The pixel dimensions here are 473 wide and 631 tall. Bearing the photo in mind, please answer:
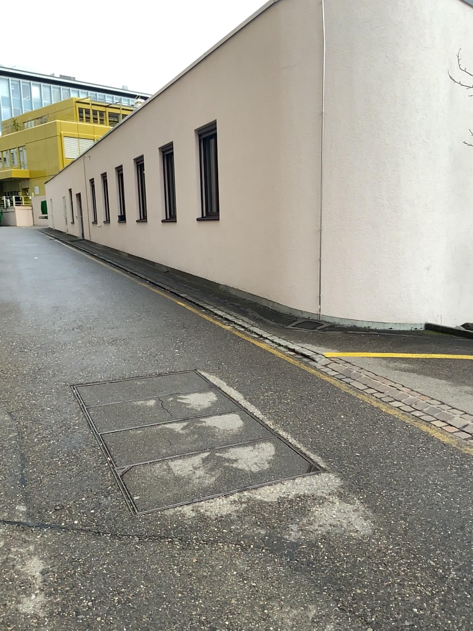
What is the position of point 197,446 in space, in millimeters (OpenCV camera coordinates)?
(-258, 924, 3527)

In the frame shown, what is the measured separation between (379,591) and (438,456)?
55.3 inches

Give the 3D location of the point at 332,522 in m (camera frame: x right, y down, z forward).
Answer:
(0.49, 1.09, 2.67)

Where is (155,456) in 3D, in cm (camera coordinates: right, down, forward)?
(-52, 95, 338)

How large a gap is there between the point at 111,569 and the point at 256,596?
65cm

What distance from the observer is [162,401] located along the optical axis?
432cm

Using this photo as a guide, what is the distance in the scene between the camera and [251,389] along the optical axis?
15.4ft

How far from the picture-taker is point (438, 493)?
2.94 meters

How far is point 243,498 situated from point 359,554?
717 mm

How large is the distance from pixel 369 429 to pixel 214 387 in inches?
58.4

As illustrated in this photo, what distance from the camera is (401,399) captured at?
4.43 m

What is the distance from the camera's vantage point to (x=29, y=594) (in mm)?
2137

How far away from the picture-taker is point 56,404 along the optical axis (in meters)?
4.22

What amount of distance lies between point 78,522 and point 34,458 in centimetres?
82

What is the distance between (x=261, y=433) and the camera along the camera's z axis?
3748mm

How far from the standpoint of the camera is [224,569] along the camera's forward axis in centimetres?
230

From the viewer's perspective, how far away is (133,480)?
121 inches

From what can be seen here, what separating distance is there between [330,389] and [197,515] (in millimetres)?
2268
